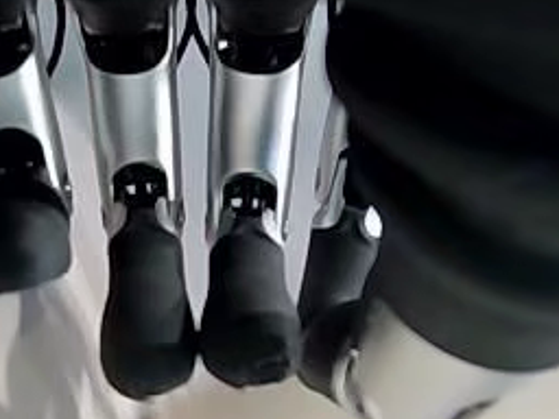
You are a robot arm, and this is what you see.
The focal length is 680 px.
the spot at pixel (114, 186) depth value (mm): 143
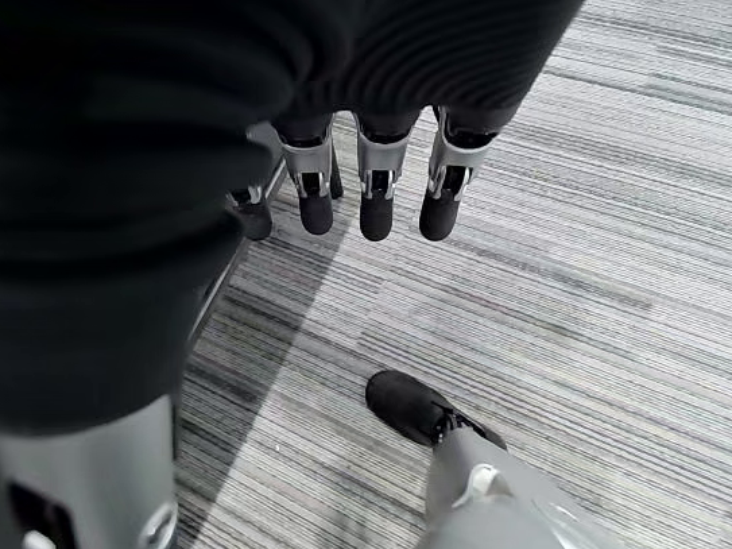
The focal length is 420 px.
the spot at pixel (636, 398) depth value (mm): 509
